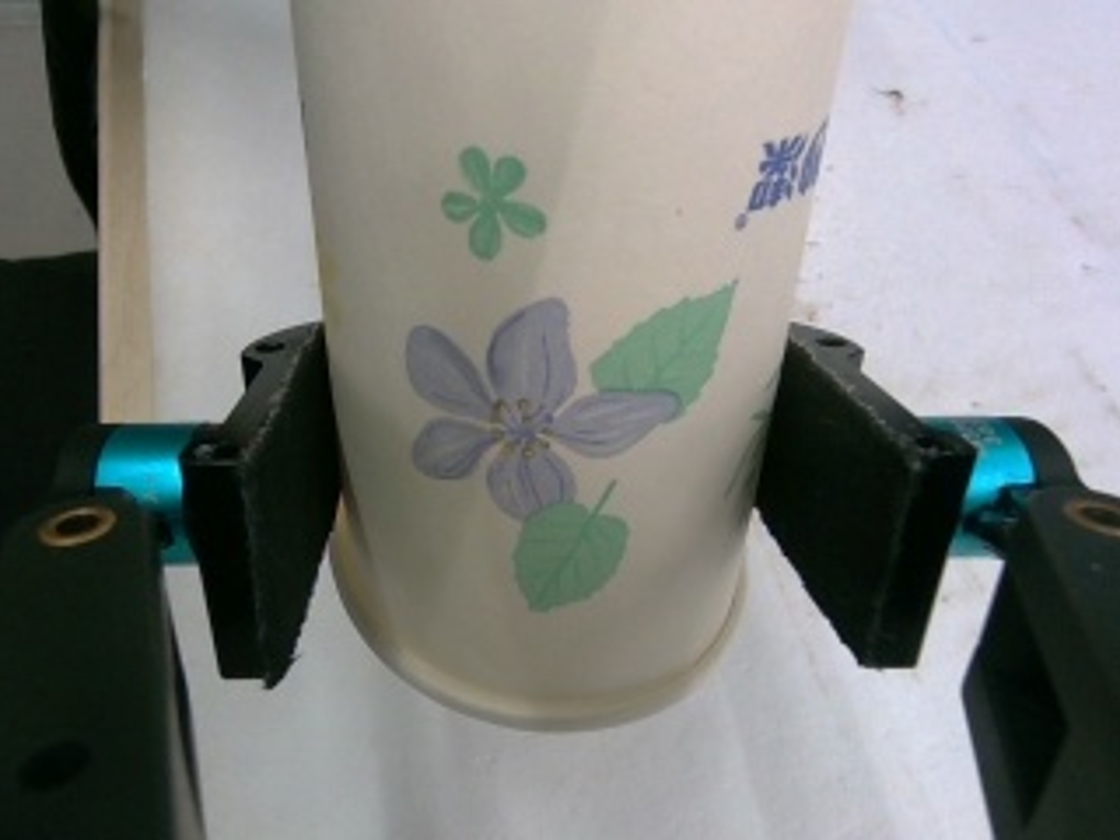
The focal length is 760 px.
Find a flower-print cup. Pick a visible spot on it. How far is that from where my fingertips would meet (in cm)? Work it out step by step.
Where the fingertips would meet: pixel (542, 463), depth ≈ 11.2 cm
Flower-print cup: pixel (568, 145), depth ≈ 6.7 cm
Forward = object depth - fingertip depth = 6.7 - 11.2 = -4.5 cm
Right of the fingertips ≈ -0.1 cm
Down from the fingertips ≈ -3.1 cm
Distance = sqrt(forward^2 + right^2 + down^2) = sqrt((-4.5)^2 + (-0.1)^2 + (-3.1)^2) = 5.5 cm
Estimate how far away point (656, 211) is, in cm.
7.1
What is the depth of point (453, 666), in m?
0.099
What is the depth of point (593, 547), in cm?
8.8
